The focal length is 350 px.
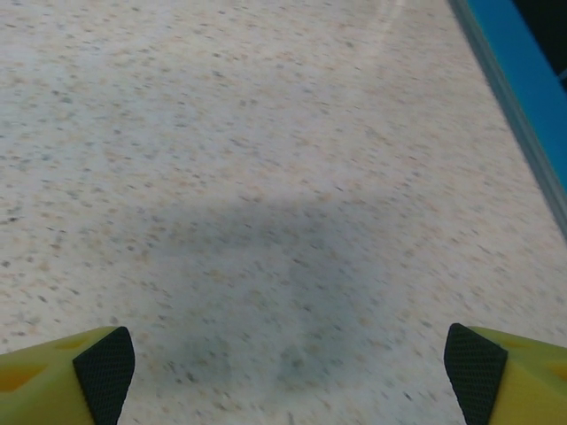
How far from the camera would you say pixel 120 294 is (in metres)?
0.153

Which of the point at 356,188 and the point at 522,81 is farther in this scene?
the point at 522,81

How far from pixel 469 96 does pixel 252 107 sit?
17.3 cm

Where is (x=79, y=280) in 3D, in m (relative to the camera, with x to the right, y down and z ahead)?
(-0.090, 0.028, 0.151)

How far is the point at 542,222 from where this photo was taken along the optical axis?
23.1 centimetres

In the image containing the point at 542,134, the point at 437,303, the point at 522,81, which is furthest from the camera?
the point at 522,81

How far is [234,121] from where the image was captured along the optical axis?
0.203 meters

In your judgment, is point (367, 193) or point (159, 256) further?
point (367, 193)

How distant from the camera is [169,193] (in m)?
0.177

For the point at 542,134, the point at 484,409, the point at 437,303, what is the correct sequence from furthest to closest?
1. the point at 542,134
2. the point at 437,303
3. the point at 484,409

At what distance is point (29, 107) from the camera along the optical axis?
17.6cm

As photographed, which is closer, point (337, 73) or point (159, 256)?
point (159, 256)

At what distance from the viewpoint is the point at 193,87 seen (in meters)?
0.206

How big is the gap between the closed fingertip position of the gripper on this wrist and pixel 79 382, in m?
0.049

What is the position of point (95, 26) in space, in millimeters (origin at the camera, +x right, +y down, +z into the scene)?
(-114, -114, 207)

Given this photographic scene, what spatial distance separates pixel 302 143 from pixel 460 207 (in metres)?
0.108

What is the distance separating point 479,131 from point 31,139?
282mm

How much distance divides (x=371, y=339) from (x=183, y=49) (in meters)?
0.202

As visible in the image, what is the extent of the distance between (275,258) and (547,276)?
17.3cm

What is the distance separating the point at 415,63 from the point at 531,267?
16.7 cm

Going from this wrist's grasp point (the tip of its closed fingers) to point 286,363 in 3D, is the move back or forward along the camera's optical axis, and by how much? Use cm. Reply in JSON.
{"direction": "forward", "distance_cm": 6.5}

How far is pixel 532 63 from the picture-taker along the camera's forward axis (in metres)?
0.309

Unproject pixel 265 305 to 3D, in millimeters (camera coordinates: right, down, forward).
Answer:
(-9, 43, 166)

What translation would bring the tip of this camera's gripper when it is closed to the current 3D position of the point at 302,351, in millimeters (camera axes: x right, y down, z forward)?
(7, 29, 69)

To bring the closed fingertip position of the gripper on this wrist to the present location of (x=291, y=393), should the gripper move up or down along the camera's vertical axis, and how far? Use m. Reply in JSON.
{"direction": "down", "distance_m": 0.045}

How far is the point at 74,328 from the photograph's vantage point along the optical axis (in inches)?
5.65

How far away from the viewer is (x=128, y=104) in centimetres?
19.1
